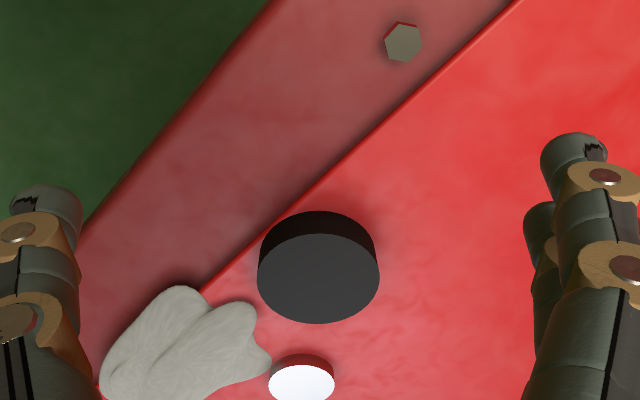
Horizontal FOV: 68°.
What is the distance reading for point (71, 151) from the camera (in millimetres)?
1157

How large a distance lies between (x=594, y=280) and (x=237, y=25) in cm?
103.2

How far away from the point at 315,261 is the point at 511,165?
168 millimetres

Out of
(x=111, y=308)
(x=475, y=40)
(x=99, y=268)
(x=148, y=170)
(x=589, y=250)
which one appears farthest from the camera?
(x=111, y=308)

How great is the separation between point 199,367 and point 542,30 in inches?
16.17

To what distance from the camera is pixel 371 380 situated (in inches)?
19.93

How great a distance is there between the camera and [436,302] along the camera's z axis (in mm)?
442

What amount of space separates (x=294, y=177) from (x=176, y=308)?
170 millimetres

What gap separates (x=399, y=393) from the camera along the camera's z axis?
0.52 meters

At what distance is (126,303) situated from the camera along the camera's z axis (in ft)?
1.47

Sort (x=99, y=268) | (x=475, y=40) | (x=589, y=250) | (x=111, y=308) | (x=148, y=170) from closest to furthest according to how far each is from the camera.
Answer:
(x=589, y=250), (x=475, y=40), (x=148, y=170), (x=99, y=268), (x=111, y=308)

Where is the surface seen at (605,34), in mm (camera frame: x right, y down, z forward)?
(186, -108, 307)

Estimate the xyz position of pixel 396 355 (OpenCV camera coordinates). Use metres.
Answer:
(0.079, 0.160, 0.484)

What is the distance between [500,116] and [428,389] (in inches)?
12.72

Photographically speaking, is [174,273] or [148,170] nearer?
[148,170]

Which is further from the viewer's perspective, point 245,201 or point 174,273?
point 174,273

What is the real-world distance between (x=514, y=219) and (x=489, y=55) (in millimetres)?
144

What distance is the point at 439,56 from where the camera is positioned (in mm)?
325

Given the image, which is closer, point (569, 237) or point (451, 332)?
point (569, 237)

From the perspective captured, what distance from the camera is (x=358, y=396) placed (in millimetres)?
522

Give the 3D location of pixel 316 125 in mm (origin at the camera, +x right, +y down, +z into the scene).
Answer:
(-3, -56, 351)

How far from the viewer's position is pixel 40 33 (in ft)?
3.28

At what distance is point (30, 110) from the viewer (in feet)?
3.60
